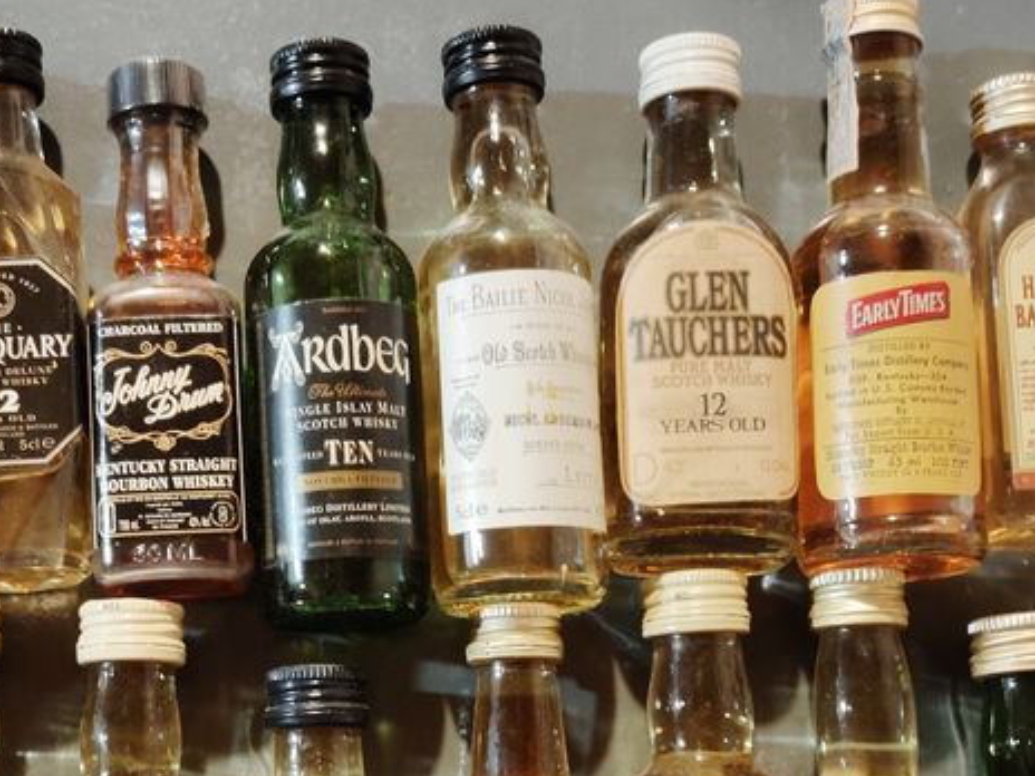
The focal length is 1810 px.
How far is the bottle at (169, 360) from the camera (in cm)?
36.2
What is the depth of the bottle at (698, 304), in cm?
36.6
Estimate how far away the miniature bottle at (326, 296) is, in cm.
36.2
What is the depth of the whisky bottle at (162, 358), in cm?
36.2
